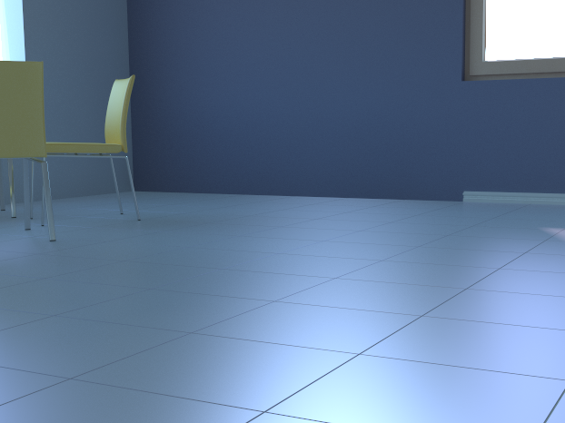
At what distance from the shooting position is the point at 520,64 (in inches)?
181

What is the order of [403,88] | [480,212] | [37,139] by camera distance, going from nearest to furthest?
[37,139]
[480,212]
[403,88]

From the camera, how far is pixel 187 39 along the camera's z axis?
5.65 meters

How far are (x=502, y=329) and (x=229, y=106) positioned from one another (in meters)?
4.06

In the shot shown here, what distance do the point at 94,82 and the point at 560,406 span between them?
4876 millimetres

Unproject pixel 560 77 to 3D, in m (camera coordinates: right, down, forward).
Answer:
(1.55, -0.75, 4.45)

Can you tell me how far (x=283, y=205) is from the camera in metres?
4.68

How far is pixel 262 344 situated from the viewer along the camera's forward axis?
1602 mm

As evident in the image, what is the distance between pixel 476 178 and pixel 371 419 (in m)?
3.75

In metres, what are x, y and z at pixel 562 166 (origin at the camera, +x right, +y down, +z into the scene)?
(1.58, -0.25, 4.49)

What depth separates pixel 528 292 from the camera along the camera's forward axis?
206 cm

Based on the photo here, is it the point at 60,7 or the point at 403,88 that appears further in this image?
the point at 60,7

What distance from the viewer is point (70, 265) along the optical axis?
2.62 m

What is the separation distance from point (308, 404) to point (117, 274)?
1318mm

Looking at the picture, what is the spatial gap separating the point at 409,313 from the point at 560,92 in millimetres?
3037

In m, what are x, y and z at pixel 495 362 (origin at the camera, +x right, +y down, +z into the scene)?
(0.39, 0.27, 1.44)

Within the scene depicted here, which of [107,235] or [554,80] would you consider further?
[554,80]

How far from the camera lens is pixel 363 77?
5035 millimetres

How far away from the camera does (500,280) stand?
225cm

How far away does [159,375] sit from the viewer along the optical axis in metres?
1.41

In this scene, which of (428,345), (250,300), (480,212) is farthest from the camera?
(480,212)

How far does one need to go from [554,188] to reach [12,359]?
3.65 m

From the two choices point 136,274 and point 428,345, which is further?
point 136,274
